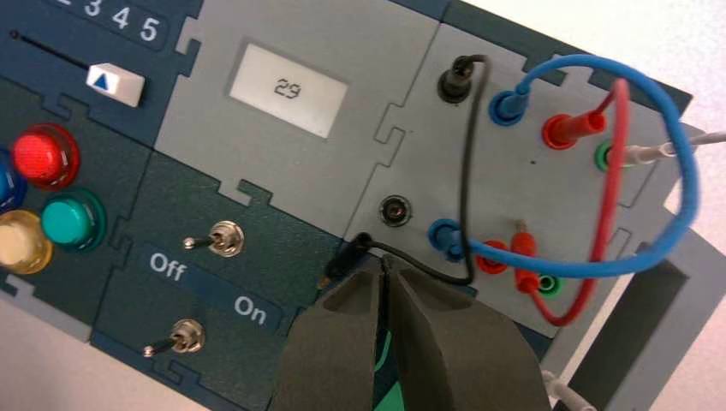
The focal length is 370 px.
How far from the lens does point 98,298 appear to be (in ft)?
0.598

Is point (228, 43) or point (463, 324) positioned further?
point (228, 43)

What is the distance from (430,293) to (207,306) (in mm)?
121

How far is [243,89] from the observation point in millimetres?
162

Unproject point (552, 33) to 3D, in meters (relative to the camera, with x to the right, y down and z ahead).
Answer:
(0.077, -0.069, 0.146)

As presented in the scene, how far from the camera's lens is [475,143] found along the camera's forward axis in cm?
15.0

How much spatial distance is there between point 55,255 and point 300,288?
12.9cm

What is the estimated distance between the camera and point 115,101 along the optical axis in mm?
170

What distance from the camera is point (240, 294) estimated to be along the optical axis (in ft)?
0.561

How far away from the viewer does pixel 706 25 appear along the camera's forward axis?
14.0cm

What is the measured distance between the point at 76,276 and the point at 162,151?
81 mm

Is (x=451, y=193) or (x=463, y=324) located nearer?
(x=463, y=324)

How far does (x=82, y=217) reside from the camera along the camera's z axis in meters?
0.171

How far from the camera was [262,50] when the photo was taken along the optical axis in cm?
15.9

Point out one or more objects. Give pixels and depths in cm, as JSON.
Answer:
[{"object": "knob", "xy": [125, 87], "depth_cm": 15.7}, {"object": "display", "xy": [289, 90], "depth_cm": 15.9}, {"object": "loose black plug", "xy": [342, 261], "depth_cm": 14.3}]

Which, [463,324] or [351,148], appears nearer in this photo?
[463,324]

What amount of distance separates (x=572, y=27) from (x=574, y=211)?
0.242 feet

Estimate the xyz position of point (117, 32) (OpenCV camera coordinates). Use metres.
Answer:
(-0.112, -0.079, 0.166)
